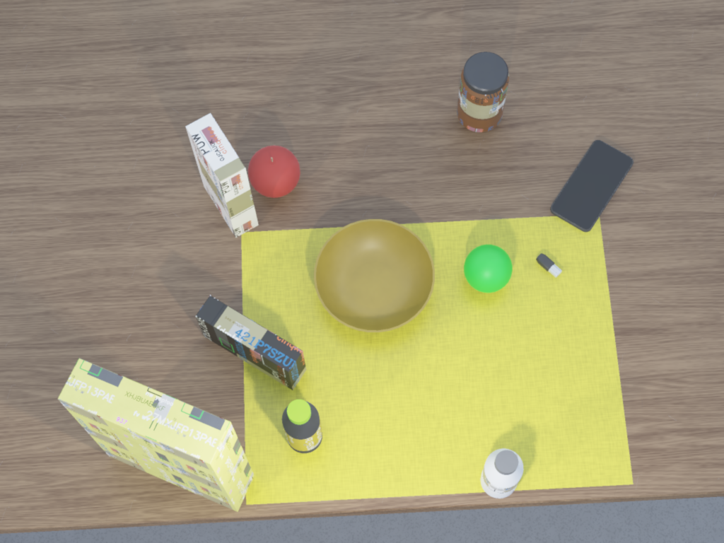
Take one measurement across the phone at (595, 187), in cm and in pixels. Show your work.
Actual span ~ 6.8 cm
Endpoints: (572, 173), (611, 198)
Span in pixels = sqrt((611 - 572)**2 + (198 - 173)**2) = 46 px
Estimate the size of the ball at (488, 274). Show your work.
Actual span ~ 6.7 cm
Endpoints: (488, 244), (488, 292)
Span in pixels = 292 - 244 = 48 px
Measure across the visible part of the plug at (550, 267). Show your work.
Actual span ~ 4.0 cm
Endpoints: (538, 255), (558, 275)
Span in pixels = sqrt((558 - 538)**2 + (275 - 255)**2) = 28 px
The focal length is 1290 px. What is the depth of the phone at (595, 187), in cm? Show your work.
Depth = focal length * actual span / span in pixels = 1290 * 6.8 / 46 = 190.7 cm
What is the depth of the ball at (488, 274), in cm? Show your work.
Depth = focal length * actual span / span in pixels = 1290 * 6.7 / 48 = 180.1 cm
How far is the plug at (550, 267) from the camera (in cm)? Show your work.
Depth = focal length * actual span / span in pixels = 1290 * 4.0 / 28 = 184.3 cm
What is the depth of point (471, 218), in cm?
189.7
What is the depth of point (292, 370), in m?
1.737
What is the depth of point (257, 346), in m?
1.734
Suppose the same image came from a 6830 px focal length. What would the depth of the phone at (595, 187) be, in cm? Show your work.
Depth = focal length * actual span / span in pixels = 6830 * 6.8 / 46 = 1009.7 cm
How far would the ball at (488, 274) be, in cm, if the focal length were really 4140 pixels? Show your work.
Depth = focal length * actual span / span in pixels = 4140 * 6.7 / 48 = 577.9 cm
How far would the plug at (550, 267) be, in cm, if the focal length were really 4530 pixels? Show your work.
Depth = focal length * actual span / span in pixels = 4530 * 4.0 / 28 = 647.1 cm
